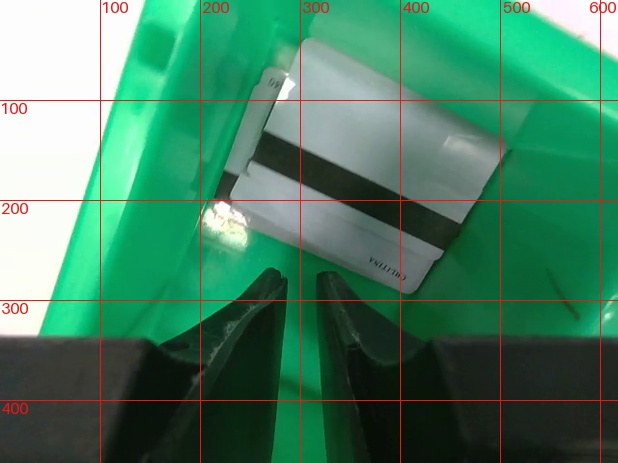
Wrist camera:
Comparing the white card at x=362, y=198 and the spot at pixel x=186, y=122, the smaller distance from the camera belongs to the spot at pixel x=186, y=122.
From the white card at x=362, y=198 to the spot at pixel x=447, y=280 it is 1.9 in.
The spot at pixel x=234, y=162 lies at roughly 5.8 in from the camera.
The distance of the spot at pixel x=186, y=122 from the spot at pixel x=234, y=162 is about 2.3 in.
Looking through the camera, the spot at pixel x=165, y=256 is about 5.3 in away.
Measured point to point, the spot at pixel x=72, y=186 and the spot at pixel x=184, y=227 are 2.2 in apart.
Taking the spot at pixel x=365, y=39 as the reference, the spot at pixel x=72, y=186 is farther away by 2.0 in.
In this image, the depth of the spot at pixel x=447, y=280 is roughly 6.0 in.
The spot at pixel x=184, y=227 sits 5.5 in from the camera.
